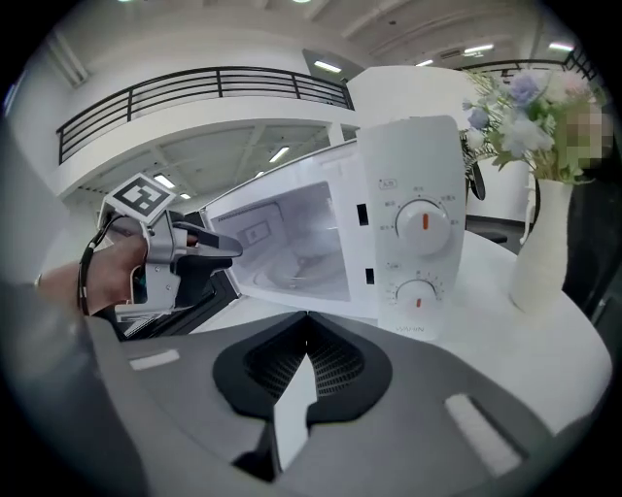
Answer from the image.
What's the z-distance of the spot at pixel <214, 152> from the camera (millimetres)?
About 2444 mm from the camera.
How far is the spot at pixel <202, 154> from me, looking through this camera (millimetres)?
Around 2310 mm.
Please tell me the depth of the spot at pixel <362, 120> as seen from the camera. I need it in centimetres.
Roughly 249.0 cm from the viewpoint.
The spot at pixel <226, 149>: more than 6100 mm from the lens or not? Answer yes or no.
no
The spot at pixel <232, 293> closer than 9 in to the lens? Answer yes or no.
no
